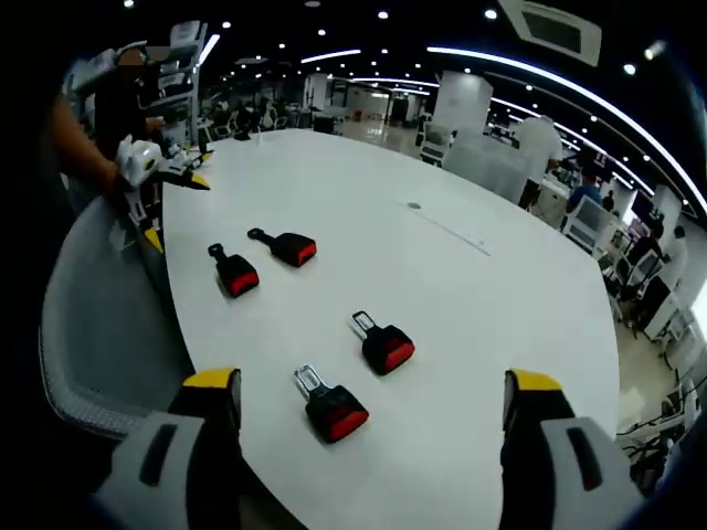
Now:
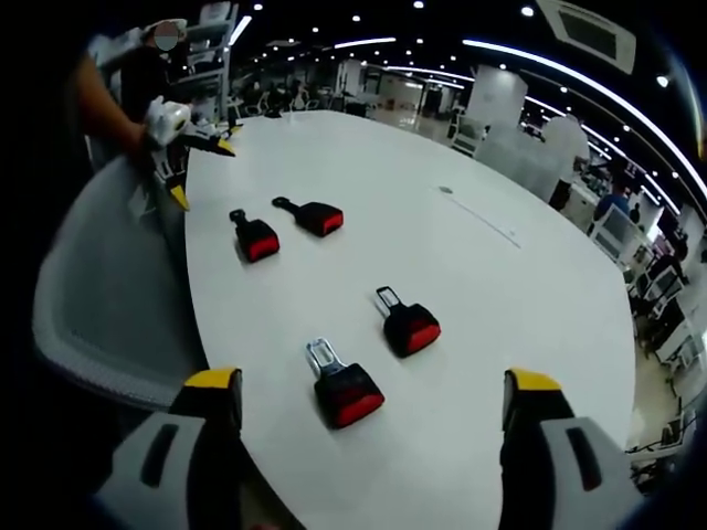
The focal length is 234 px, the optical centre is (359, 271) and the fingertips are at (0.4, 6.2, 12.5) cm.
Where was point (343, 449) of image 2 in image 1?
[336, 461]
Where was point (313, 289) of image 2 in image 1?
[294, 319]
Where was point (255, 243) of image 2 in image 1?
[236, 279]
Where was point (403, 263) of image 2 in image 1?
[377, 283]
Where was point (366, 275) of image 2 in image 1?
[342, 299]
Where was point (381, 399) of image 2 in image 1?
[366, 414]
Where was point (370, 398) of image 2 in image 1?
[356, 414]
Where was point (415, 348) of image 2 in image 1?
[393, 366]
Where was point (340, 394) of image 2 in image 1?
[329, 413]
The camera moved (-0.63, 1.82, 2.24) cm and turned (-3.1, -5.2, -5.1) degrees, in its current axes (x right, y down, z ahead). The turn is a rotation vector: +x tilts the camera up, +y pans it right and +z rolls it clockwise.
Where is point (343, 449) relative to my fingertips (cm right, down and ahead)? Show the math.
Same point in image 1: (336, 461)
Lens distortion: too large to triangulate
Depth ≈ 15.8 cm
Right of the camera ≈ -1.4 cm
Down from the camera ≈ 15.4 cm
From the fingertips = (right, down, depth) − fingertips = (-1.4, 15.4, 15.8) − (0.4, 6.2, 12.5) = (-1.8, 9.2, 3.3) cm
Between the fingers? no
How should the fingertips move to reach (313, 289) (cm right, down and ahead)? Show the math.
Same point in image 1: (294, 319)
Lens distortion: too large to triangulate
Depth ≈ 28.3 cm
Right of the camera ≈ -5.7 cm
Down from the camera ≈ 2.3 cm
From the fingertips = (right, down, depth) − fingertips = (-5.7, 2.3, 28.3) − (0.4, 6.2, 12.5) = (-6.1, -3.9, 15.8) cm
Between the fingers? no
